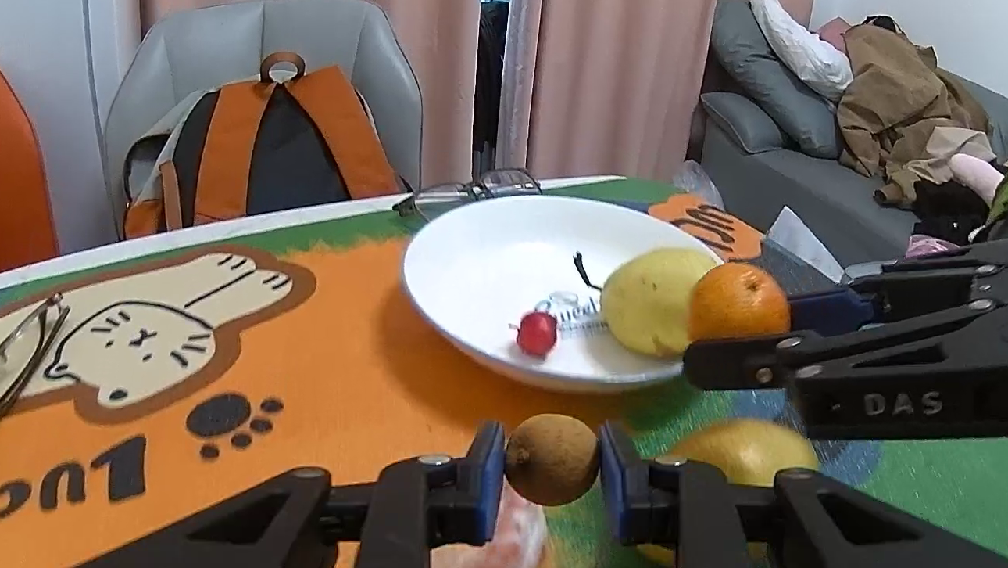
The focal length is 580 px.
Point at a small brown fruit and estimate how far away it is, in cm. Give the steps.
Pixel: (553, 451)
Endpoints: (551, 414), (551, 505)
Span in pixels = 505 - 414 = 91 px
Physical span ≈ 2.2 cm
Distance from the camera = focal length · physical span / span in pixels = 580 · 2.2 / 91 = 14.0 cm
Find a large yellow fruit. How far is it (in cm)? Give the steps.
Pixel: (645, 302)
Endpoints: (634, 350), (667, 248)
Span in pixels = √((667 - 634)² + (350 - 248)²) = 107 px
Physical span ≈ 5.7 cm
Distance from the camera = focal length · physical span / span in pixels = 580 · 5.7 / 107 = 30.9 cm
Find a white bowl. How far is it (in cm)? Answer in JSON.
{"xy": [497, 260], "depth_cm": 38.4}
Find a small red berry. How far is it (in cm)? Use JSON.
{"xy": [536, 334], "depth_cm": 30.9}
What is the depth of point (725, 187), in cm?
198.9
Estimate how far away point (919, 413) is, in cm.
11.8
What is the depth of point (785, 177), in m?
1.756
